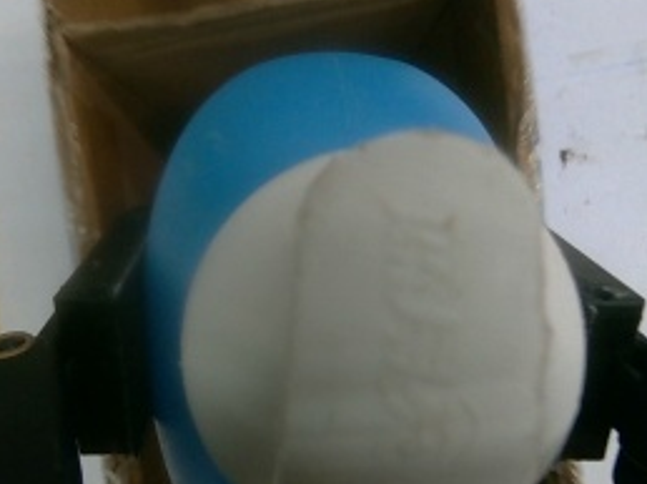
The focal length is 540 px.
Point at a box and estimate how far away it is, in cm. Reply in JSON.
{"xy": [176, 26], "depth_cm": 11.9}
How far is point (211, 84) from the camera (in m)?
0.156
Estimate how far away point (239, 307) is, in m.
0.064
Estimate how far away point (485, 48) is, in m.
0.119
